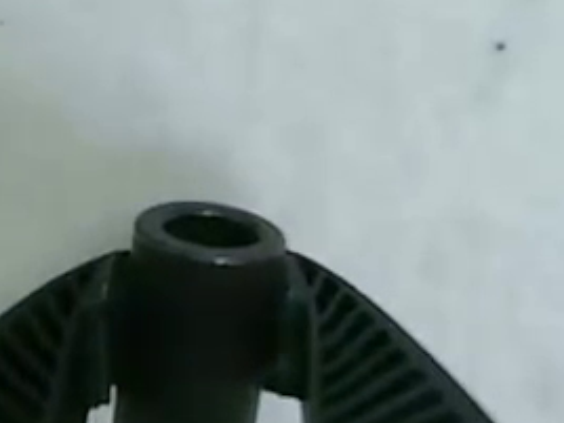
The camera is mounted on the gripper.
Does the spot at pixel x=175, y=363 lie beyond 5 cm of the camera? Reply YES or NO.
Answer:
YES.
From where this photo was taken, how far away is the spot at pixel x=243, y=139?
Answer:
About 12.9 cm.
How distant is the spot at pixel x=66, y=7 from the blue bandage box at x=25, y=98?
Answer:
No blue bandage box in view.
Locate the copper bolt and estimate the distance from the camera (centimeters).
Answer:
Not in frame.
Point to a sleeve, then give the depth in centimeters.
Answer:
x=194, y=373, 11.5 cm
